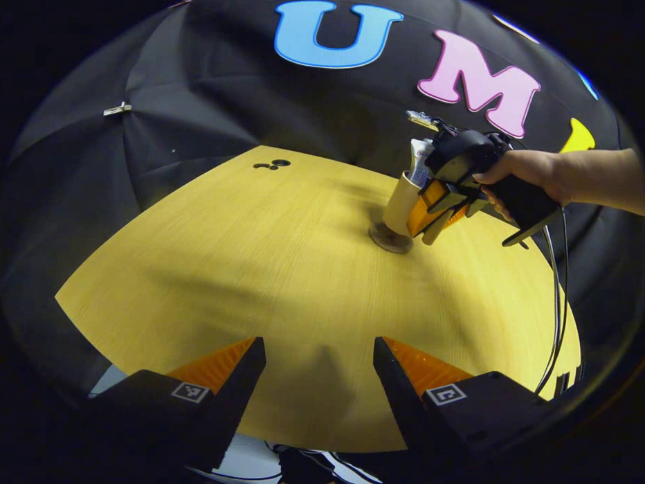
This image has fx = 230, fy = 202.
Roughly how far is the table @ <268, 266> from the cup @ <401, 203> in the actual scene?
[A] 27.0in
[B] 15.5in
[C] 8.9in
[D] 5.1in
C
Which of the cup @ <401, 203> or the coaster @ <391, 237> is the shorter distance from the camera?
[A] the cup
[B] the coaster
A
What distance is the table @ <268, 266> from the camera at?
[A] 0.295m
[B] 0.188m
A
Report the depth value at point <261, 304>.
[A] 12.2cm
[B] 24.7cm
B
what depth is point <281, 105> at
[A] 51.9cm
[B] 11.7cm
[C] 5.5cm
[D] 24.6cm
A
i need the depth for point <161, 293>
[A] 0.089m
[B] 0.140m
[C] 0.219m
C
